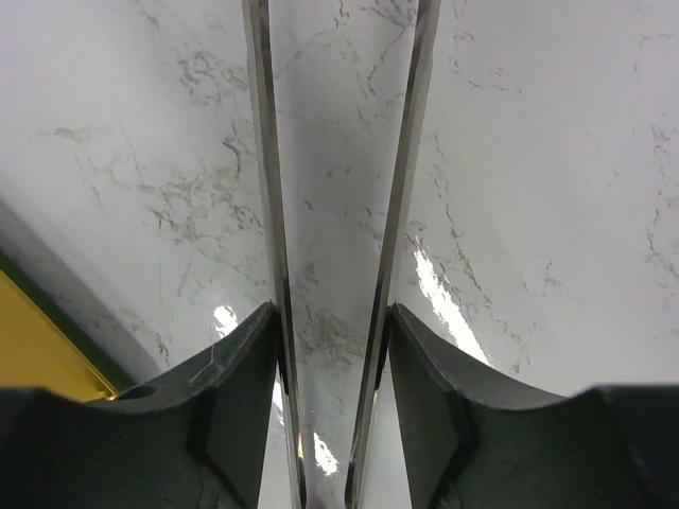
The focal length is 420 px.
Prompt: Camera distance of pixel (175, 401) in cm?
Response: Looks like 6.6 cm.

Prompt: How far away does pixel (489, 62) sit from the point where this was shot in cm?
Response: About 14.0 cm from the camera.

Prompt: Guess how far pixel (411, 192) is from the lens. Give it in cm.
Response: I'd estimate 14.7 cm.

Prompt: How far apart are pixel (411, 192) and pixel (489, 62) in real space, point to point in cm?
Response: It's about 5.1 cm.

Prompt: From this vantage point, how far off is pixel (289, 455) in cm?
Response: 16.4 cm from the camera.

Prompt: Length of the straight line joining pixel (319, 123) and pixel (175, 401) in cm?
Response: ~10.6 cm

